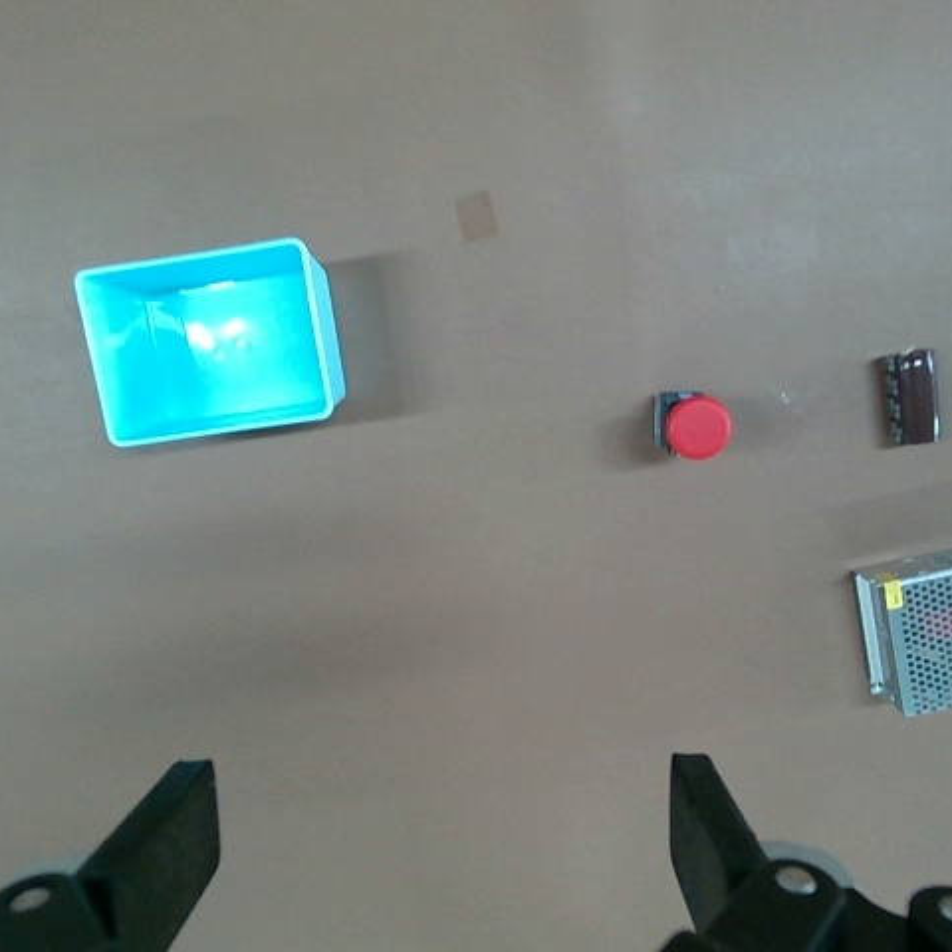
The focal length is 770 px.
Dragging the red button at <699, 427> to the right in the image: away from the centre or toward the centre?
away from the centre
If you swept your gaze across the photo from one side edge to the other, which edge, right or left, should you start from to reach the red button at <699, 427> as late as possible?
left
